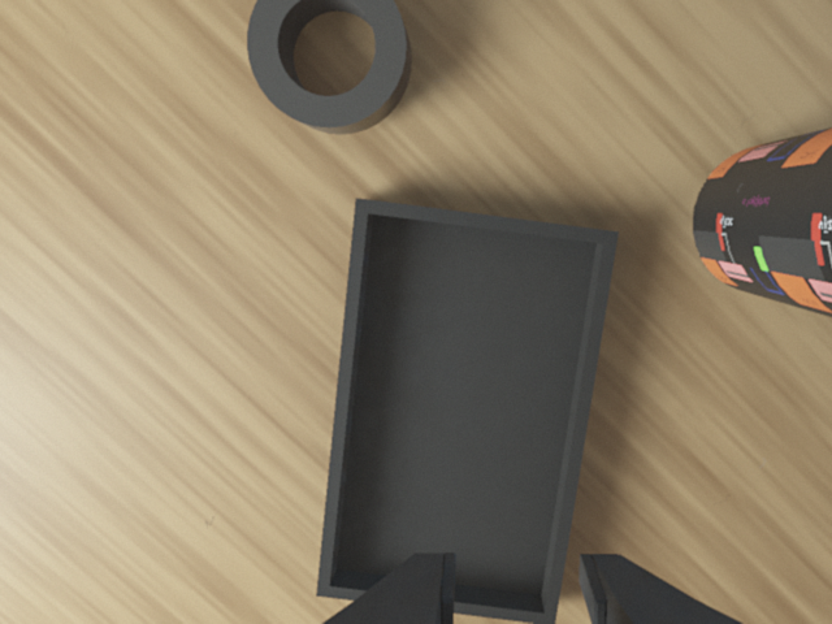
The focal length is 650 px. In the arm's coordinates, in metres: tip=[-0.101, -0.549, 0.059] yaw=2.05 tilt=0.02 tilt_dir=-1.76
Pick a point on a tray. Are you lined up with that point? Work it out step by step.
Tray: at (463, 402)
Where the gripper would land: (498, 399)
Offset right in the image ≈ -0.013 m
Offset up in the image ≈ -0.002 m
Image right, in the arm's axes = (cos(yaw), sin(yaw)) = (cos(2.05), sin(2.05)) = (-0.461, 0.887)
Image up, in the arm's axes = (-sin(yaw), cos(yaw)) = (-0.887, -0.461)
Move = offset right · image right + offset up · image up = -0.013 · (-0.461, 0.887) + (-0.002) · (-0.887, -0.461) = (0.008, -0.011) m
New position = tip + move = (-0.101, -0.549) + (0.008, -0.011) = (-0.093, -0.560) m
Distance to move = √(0.008² + (-0.011)²) = 0.014 m
Lined up (within 0.02 m)? 0.014 < 0.02, so yes
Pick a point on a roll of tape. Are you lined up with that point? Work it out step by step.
Roll of tape: at (349, 108)
Where the gripper would land: (498, 399)
Offset right in the image ≈ -0.052 m
Offset up in the image ≈ 0.102 m
Image right, in the arm's axes = (cos(yaw), sin(yaw)) = (cos(2.05), sin(2.05)) = (-0.461, 0.887)
Image up, in the arm's axes = (-sin(yaw), cos(yaw)) = (-0.887, -0.461)
Move = offset right · image right + offset up · image up = -0.052 · (-0.461, 0.887) + 0.102 · (-0.887, -0.461) = (-0.067, -0.093) m
New position = tip + move = (-0.101, -0.549) + (-0.067, -0.093) = (-0.168, -0.642) m
Distance to move = √((-0.067)² + (-0.093)²) = 0.115 m
Lined up (within 0.02 m)? 0.115 ≥ 0.02, so no
